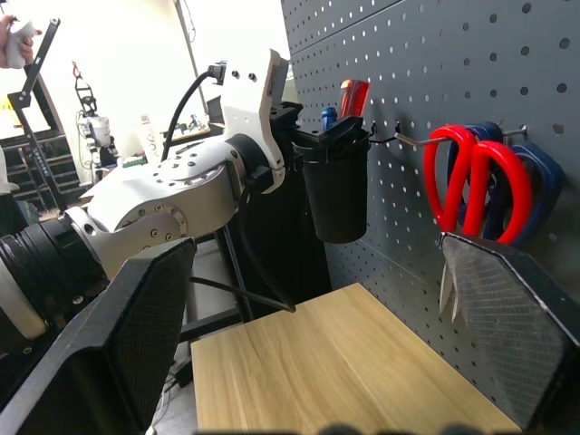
Query: Find the depth of the point at 542,373.
Result: 6.5 cm.
Query: Which of the point at 323,333 and the point at 413,171 is the camera farther from?
Result: The point at 323,333.
Query: Say the depth of the point at 522,271.
Result: 7.3 cm.
Query: closer one? the point at 480,130 / the point at 304,391
Result: The point at 480,130.
Query: How far into the scene is the point at 311,391, counting from the camera?
Result: 40.3 cm.
